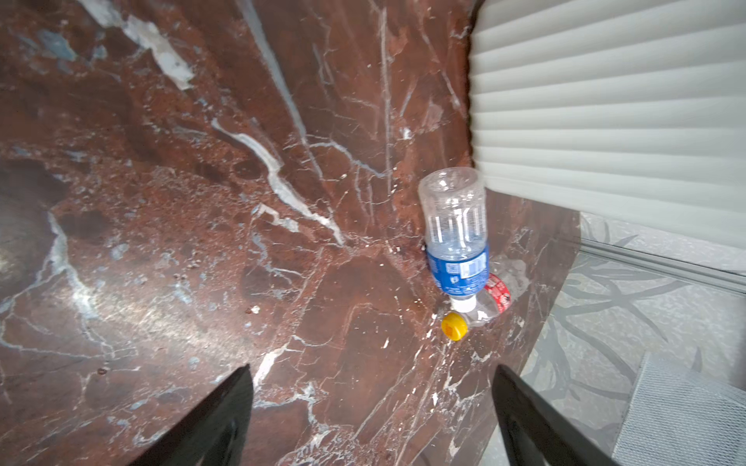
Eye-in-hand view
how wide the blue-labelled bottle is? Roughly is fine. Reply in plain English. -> I'd say 6 cm.
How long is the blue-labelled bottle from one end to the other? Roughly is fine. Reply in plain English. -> close to 16 cm
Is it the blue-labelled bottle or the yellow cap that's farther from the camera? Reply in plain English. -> The yellow cap is more distant.
